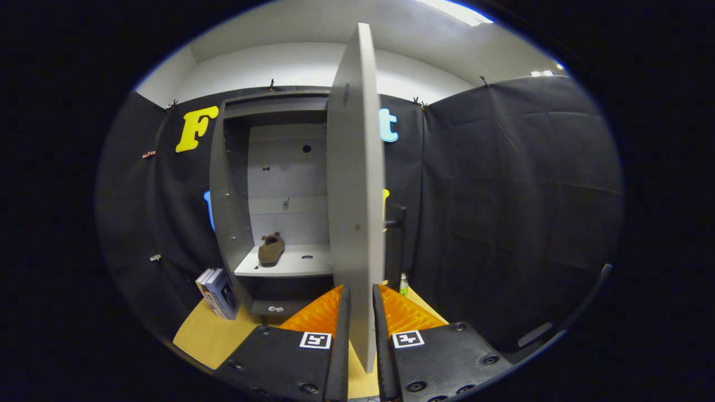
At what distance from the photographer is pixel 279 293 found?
0.613 m

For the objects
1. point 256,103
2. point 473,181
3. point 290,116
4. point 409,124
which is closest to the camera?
point 256,103

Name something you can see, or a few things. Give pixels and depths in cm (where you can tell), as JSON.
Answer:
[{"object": "small bottle", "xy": [403, 283]}, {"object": "shoe cabinet", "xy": [229, 184], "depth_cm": 47.3}, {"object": "open door", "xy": [354, 184]}, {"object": "table", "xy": [206, 335]}]

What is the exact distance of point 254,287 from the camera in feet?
1.893

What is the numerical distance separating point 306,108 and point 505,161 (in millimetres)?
862

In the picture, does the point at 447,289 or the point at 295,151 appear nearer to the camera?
the point at 295,151

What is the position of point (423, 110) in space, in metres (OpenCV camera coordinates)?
(0.422, -0.777, 1.045)

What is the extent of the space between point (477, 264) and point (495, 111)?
0.925 meters

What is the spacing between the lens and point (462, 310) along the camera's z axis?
0.812 meters

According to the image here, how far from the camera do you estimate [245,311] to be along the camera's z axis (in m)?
0.570

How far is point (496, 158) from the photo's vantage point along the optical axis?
67.9 cm

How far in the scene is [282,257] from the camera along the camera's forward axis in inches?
23.03

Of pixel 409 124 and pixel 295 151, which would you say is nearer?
pixel 295 151

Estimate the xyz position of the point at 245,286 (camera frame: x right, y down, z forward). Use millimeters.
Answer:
(-410, 317, 493)

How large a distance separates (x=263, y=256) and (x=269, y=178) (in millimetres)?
362

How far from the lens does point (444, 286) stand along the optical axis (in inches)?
39.11

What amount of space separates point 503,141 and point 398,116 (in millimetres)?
647

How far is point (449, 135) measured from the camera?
92.0 centimetres
